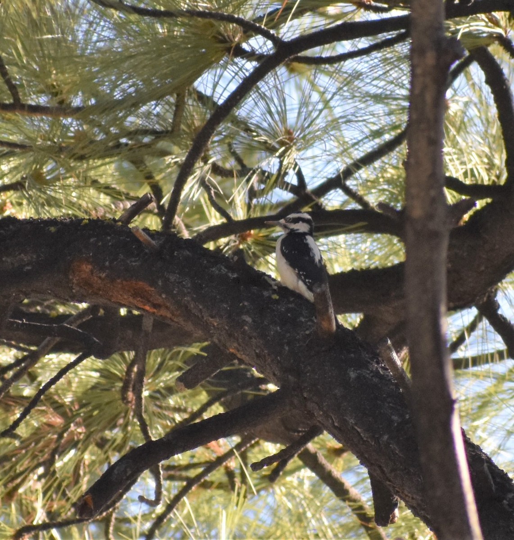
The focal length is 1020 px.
Estimate the hairy woodpecker at (299, 254)'s real width, not how big it looks in the image.
=> around 0.06 metres
Say the depth of the hairy woodpecker at (299, 254).
=> around 1.52 metres
